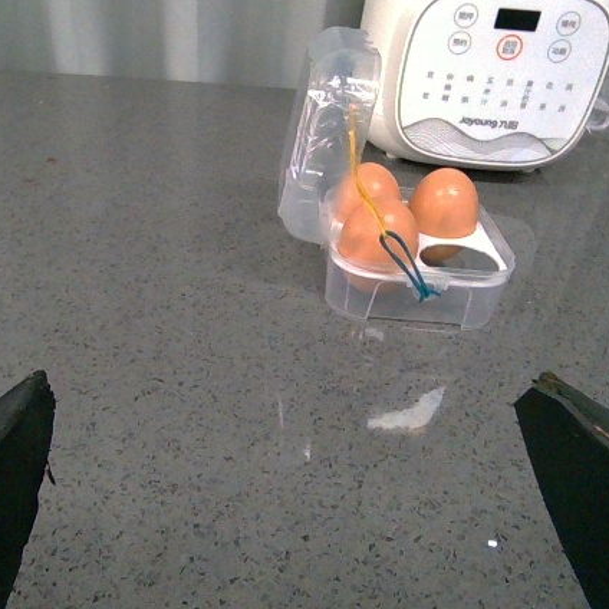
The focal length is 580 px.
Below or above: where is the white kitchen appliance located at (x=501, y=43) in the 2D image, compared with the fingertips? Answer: In the 2D image, the white kitchen appliance located at (x=501, y=43) is above the fingertips.
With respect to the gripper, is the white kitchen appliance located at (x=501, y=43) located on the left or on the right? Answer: From what I can see, right.
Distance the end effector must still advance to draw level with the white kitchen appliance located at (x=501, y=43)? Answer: 39.4 cm or so.
